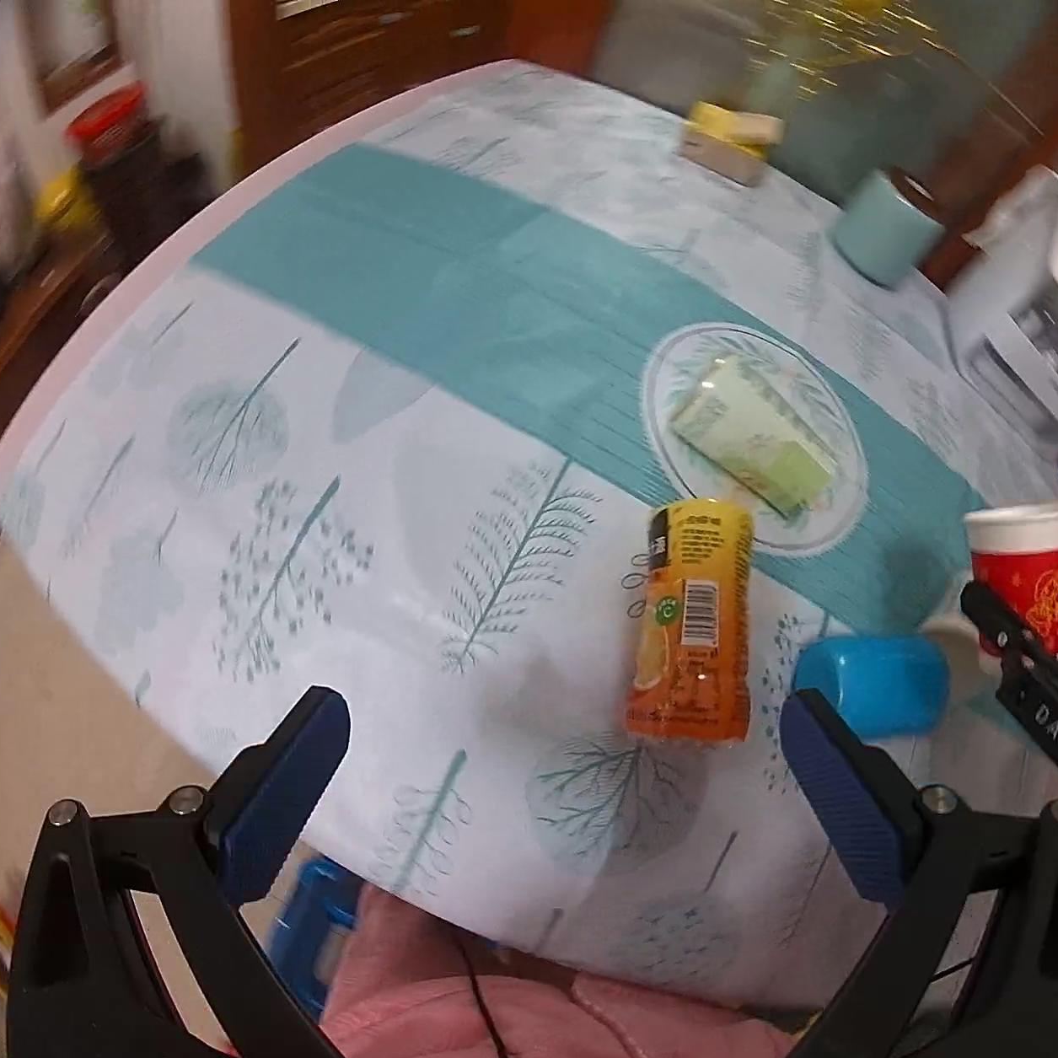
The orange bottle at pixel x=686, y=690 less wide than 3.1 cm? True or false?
False.
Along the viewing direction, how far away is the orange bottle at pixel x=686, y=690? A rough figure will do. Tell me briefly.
From the lens, the orange bottle at pixel x=686, y=690 is about 24 cm away.
